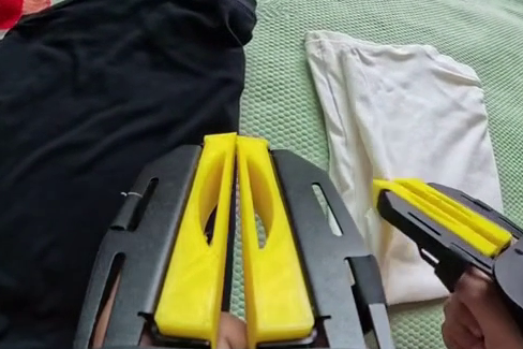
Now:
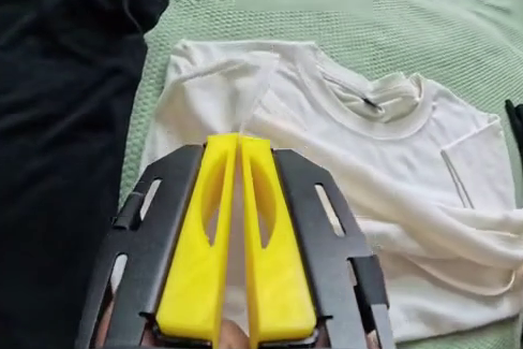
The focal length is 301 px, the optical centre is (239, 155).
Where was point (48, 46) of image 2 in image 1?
[158, 60]
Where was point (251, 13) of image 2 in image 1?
[319, 26]
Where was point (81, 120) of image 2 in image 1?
[201, 124]
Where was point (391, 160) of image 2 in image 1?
[452, 149]
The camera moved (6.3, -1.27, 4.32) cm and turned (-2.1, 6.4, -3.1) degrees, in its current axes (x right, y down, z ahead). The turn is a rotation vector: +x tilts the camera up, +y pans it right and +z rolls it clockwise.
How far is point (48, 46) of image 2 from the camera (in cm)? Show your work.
Same point in image 1: (158, 60)
Lens distortion: too large to triangulate
Depth by eye: about 22.3 cm
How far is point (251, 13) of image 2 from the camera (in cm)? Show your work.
Same point in image 1: (319, 26)
Lens distortion: too large to triangulate
Depth by eye: about 35.0 cm
